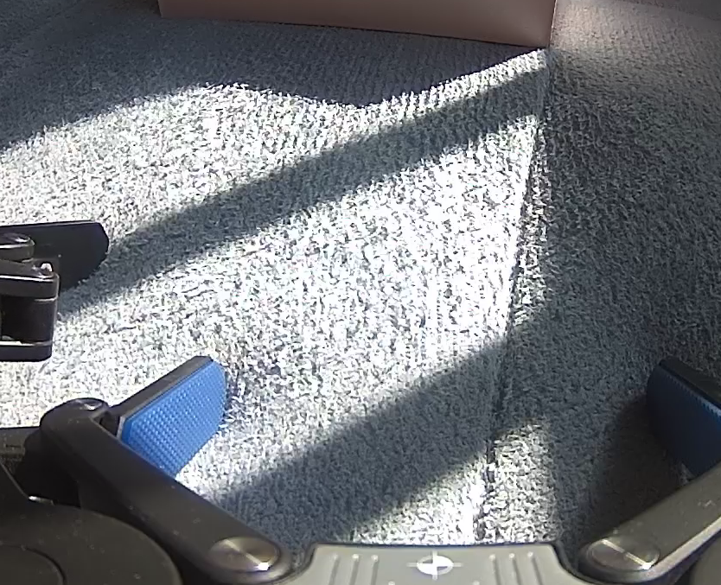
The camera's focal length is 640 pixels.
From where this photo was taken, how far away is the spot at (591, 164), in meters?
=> 0.202 m
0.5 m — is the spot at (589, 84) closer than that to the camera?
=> Yes
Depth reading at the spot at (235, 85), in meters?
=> 0.249 m
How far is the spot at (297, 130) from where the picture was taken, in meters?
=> 0.226 m
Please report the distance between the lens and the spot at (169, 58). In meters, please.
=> 0.266 m
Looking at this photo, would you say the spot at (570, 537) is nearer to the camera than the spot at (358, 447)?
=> Yes
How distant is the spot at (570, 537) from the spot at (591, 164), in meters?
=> 0.129 m
